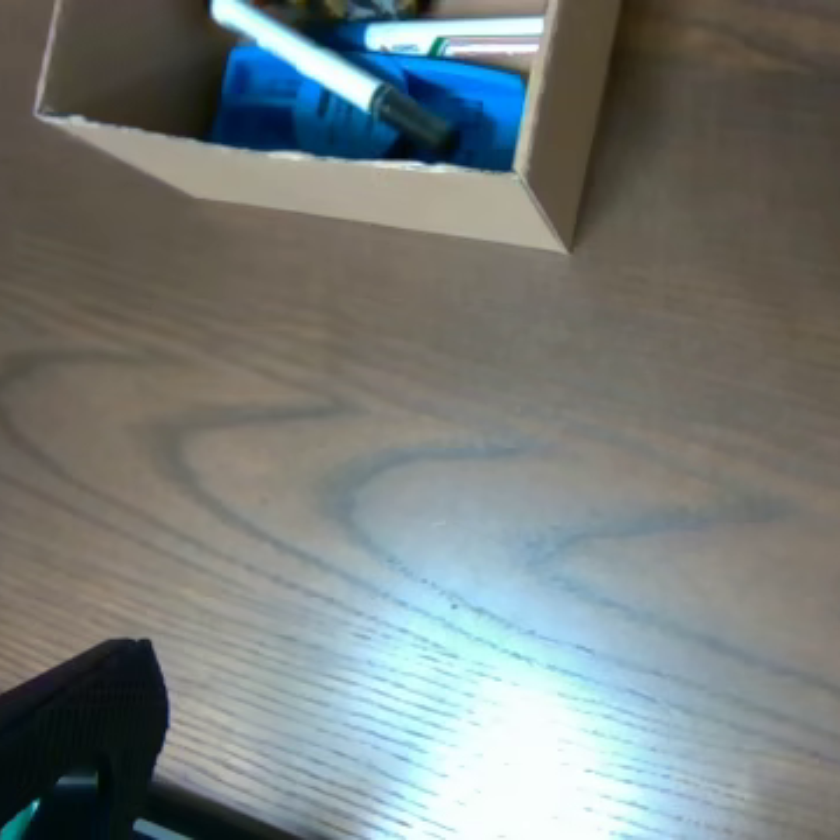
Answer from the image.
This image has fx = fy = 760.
<question>fingertips—the box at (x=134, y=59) distance?</question>
<answer>roughly 13.0 inches</answer>
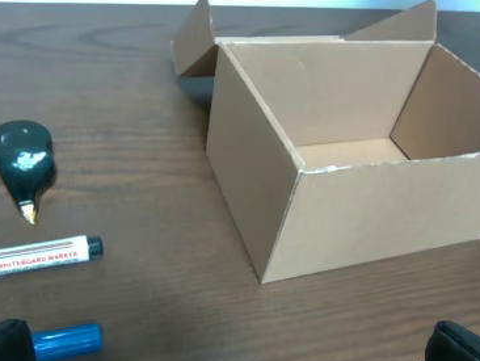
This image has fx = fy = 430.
<question>fingertips—the box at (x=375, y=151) distance?</question>
<answer>roughly 13.5 inches</answer>
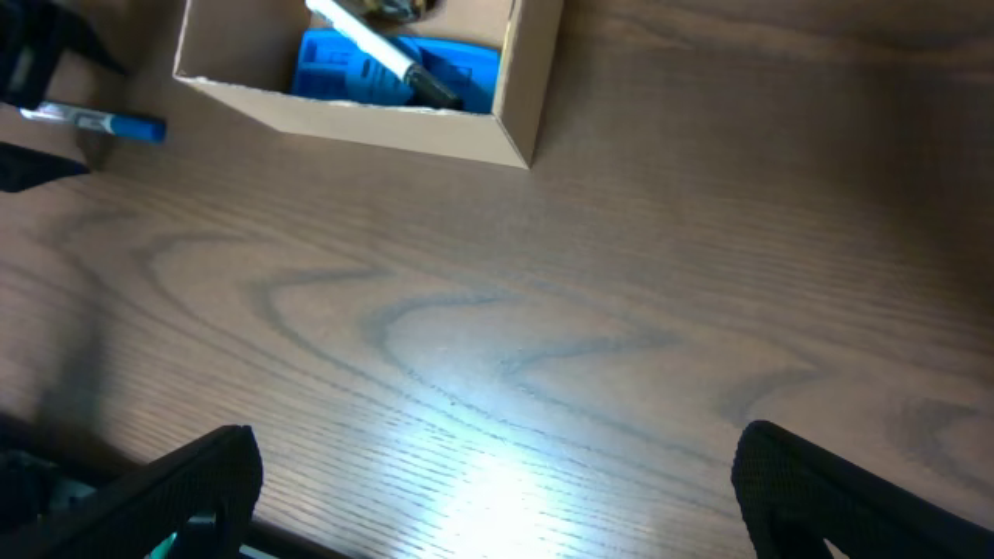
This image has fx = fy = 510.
<question>fingertips—the box at (x=243, y=33) distance?</question>
<answer>roughly 13.1 inches</answer>
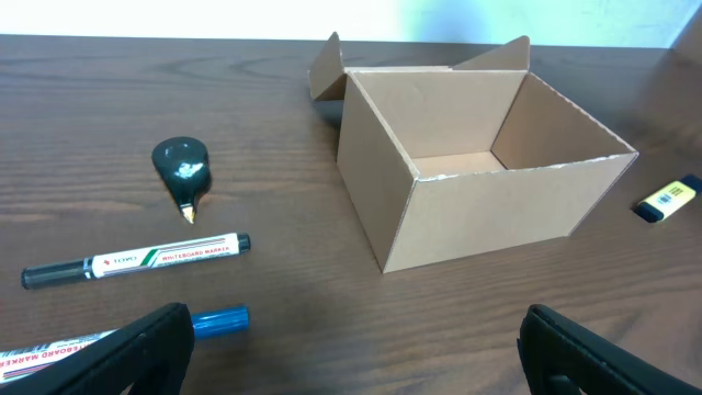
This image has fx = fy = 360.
<question>fingertips—the box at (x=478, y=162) distance?</question>
<answer>roughly 13.5 inches</answer>
